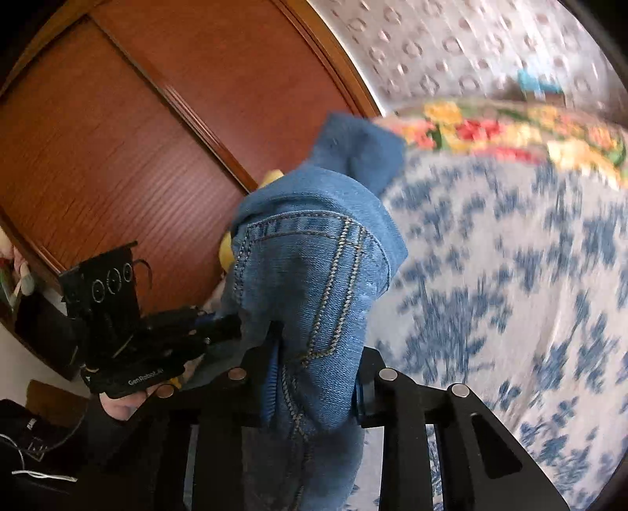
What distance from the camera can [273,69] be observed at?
704 millimetres

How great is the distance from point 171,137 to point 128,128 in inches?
6.00

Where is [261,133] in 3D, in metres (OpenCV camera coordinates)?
(-0.183, -0.477, 0.757)

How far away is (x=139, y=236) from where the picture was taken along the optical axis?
1.946 ft

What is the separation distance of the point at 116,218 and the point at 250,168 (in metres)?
0.472

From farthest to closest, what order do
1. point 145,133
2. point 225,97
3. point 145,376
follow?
point 225,97
point 145,133
point 145,376

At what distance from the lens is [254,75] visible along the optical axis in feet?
2.196

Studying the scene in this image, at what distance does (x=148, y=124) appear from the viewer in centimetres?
51.8

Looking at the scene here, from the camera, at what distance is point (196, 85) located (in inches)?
22.15

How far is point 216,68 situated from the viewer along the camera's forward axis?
58.0 centimetres

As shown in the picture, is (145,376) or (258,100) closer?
(145,376)

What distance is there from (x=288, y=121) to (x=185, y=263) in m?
0.635

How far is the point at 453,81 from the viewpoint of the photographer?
108.3 centimetres

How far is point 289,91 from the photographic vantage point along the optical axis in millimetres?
775

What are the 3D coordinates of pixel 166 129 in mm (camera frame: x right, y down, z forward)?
(-450, -427, 560)

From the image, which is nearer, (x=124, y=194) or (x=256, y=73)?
(x=124, y=194)

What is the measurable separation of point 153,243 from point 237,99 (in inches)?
21.84

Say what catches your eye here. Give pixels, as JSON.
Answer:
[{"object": "jeans", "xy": [310, 299]}]
